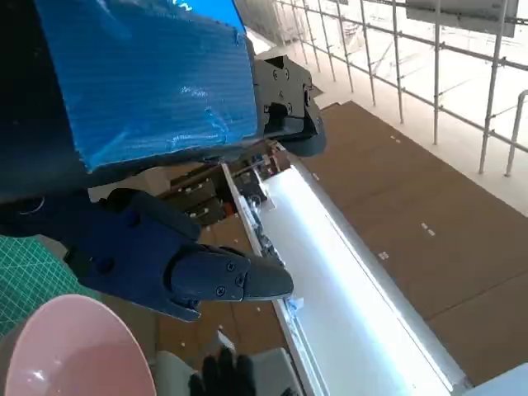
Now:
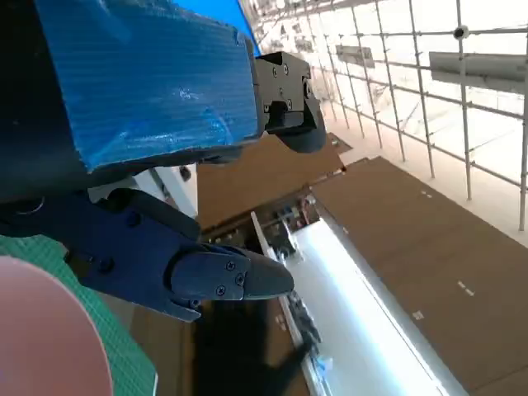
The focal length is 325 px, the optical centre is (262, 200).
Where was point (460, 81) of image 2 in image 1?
[435, 20]
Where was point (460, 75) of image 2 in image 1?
[435, 13]
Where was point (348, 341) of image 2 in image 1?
[318, 281]
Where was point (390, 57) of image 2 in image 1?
out of view
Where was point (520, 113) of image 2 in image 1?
[490, 55]
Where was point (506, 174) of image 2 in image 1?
[471, 118]
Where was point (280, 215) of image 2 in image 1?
[250, 163]
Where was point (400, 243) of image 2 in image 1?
[369, 188]
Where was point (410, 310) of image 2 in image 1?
[376, 251]
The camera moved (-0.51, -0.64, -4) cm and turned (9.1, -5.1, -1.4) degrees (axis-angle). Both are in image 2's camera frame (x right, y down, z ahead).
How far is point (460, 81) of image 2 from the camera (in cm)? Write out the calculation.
Match in image 1: (435, 20)
Lens distortion: small
Without the rotation = (435, 20) rotated by (-9.1, 5.1, 1.4) degrees = (464, 80)
Shift in x = 464 - 460 = 4 px, too small to triangulate
Estimated depth: about 291.2 cm
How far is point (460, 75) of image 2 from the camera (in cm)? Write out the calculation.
Match in image 1: (435, 13)
Lens distortion: small
Without the rotation = (435, 13) rotated by (-9.1, 5.1, 1.4) degrees = (463, 73)
Shift in x = 463 - 460 = 3 px, too small to triangulate
Estimated depth: about 293.3 cm
